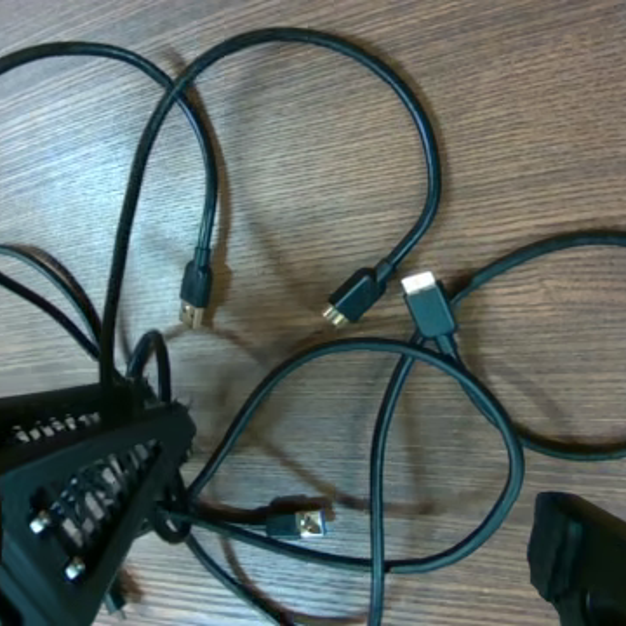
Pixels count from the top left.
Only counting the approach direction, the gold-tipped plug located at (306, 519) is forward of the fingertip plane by 134 millimetres.
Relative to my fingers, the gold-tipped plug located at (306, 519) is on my right.
